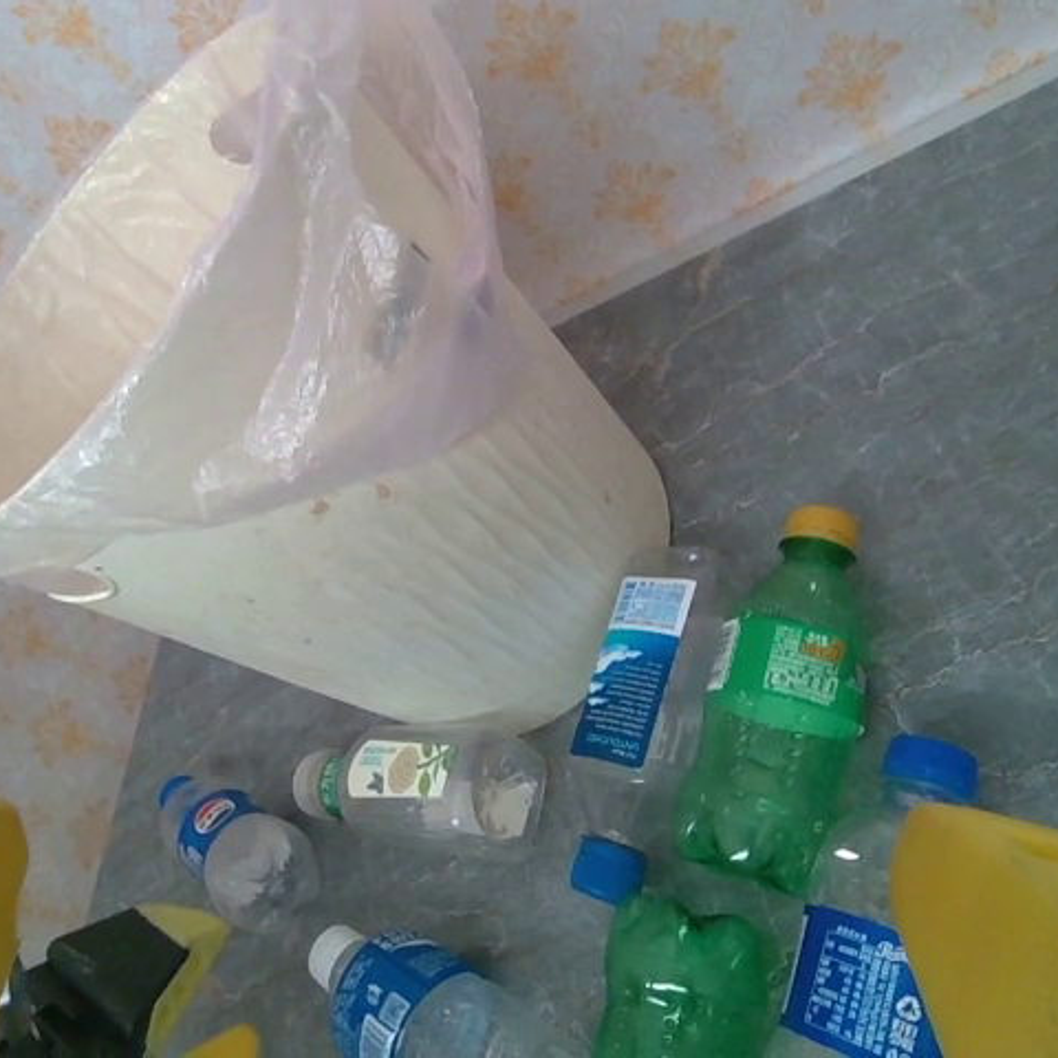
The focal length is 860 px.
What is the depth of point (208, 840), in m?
0.515
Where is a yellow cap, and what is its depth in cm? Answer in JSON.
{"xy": [825, 523], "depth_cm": 37.3}
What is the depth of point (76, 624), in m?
0.805
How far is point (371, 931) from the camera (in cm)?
48.1
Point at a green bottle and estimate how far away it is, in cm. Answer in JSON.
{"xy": [785, 706], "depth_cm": 33.3}
